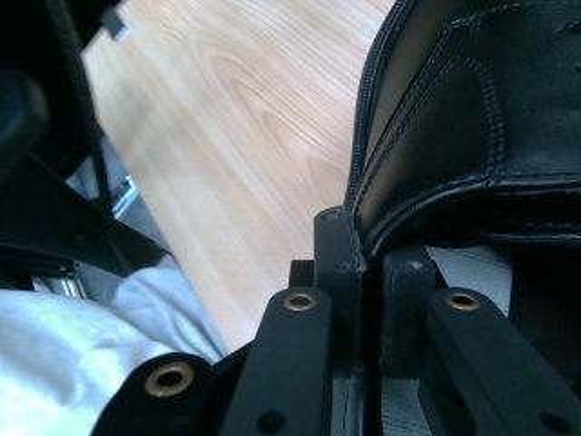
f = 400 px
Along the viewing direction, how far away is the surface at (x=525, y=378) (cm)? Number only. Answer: 5.3
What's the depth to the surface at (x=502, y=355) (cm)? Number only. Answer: 5.7
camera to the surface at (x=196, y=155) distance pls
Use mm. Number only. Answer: 328
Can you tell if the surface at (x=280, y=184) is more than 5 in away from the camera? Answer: Yes.
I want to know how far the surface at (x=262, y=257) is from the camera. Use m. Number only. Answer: 0.272
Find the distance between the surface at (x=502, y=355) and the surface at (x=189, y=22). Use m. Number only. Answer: 0.396
